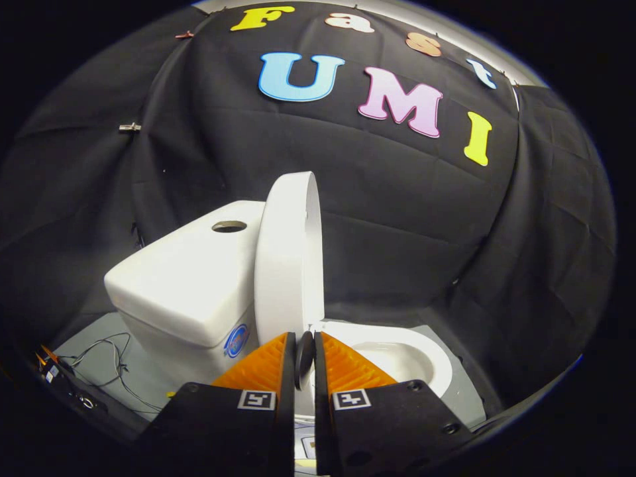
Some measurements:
* **depth reading for the point at (448, 315):** 1.061 m.
* **lens-to-point at (245, 187) distance:** 0.780 m.
* **measured depth of the point at (177, 121):** 0.626 m.
